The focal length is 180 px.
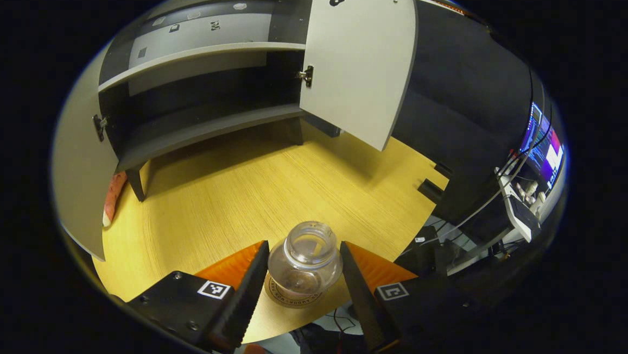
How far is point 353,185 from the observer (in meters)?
0.369

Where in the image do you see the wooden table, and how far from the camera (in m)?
(259, 193), 0.329 m

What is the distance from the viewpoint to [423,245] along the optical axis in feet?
1.805

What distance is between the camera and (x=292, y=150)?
0.449 m

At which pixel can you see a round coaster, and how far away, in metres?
(291,300), 0.173 metres

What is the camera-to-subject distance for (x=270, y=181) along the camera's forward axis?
356 mm

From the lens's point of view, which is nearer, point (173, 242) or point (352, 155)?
point (173, 242)

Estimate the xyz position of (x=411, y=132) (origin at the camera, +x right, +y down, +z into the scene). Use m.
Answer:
(0.605, -0.308, 0.924)

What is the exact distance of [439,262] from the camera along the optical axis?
463 millimetres

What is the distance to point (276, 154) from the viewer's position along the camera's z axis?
0.429 metres

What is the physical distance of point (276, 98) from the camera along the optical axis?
17.35 inches

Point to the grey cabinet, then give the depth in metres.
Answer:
(204, 127), 0.282 metres

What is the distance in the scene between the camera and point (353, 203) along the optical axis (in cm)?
33.1

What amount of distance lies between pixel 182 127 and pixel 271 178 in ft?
0.786

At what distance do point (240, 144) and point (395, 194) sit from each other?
0.429 metres

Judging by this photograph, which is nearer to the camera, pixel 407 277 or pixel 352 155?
pixel 407 277

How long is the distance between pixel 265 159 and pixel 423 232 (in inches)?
27.07

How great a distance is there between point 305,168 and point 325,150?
3.85 inches

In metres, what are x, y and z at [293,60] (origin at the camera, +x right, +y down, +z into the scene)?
(-0.049, -0.347, 0.356)

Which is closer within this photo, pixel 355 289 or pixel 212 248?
pixel 355 289
